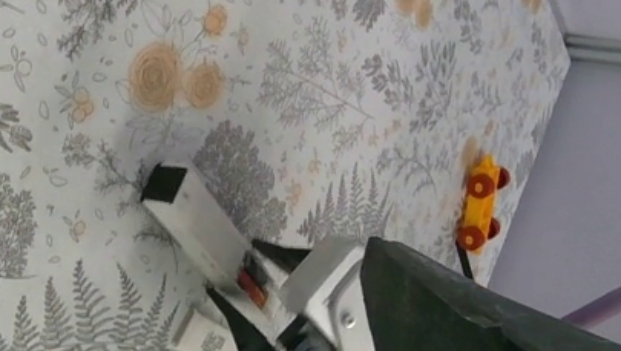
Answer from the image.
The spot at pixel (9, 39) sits 28 centimeters from the camera.
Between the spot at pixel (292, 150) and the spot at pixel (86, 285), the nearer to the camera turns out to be the spot at pixel (86, 285).
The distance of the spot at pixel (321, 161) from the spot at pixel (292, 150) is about 5 centimeters.
